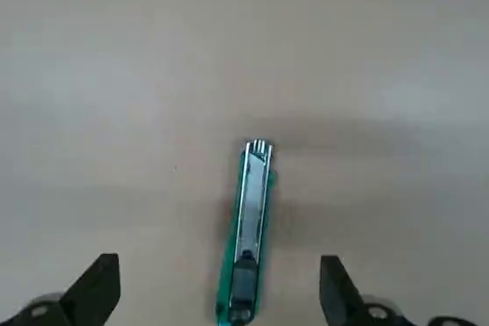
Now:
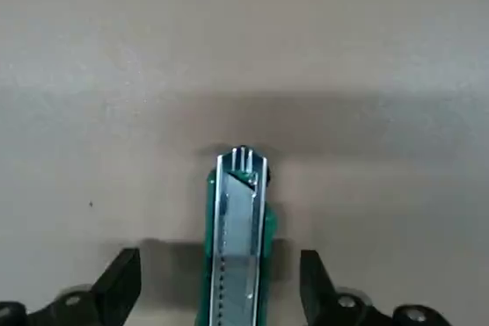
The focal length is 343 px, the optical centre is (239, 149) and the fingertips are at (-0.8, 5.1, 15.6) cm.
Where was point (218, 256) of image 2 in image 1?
[243, 204]
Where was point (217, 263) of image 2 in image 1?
[242, 209]
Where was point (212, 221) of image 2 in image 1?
[241, 182]
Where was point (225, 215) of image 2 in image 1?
[248, 178]
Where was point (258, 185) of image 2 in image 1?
[267, 159]
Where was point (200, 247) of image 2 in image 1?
[232, 199]
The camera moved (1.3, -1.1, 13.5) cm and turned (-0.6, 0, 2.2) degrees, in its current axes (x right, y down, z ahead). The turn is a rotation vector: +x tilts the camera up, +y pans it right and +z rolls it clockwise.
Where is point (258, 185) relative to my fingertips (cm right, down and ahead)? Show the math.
In image 1: (267, 159)
Lens distortion: small
Without the rotation = (267, 159) rotated by (0.6, 0, -2.2) degrees = (267, 154)
Parallax in y = 154 − 185 = -31 px
Pixels from centre = 154 − 149 = 5 px
Depth = (focal length × move down − pixels from centre × move ahead) ÷ parallax = (343 × (-1.1) − 5 × 13.5) ÷ (-31) = (-377.3 − 67.5) ÷ (-31) = -444.8 ÷ (-31) = 14.3 cm
Right of the camera = (x − centre x) × depth ÷ focal length = (258 − 239) × 14.3 ÷ 343 = 0.8 cm
Down from the camera = (y − centre y) × depth ÷ focal length = (185 − 149) × 14.3 ÷ 343 = 1.5 cm
Offset = (right, down, depth) − fingertips = (0.8, 1.5, 14.3) − (-0.8, 5.1, 15.6) = (1.6, -3.6, -1.3) cm
Between the fingers? no
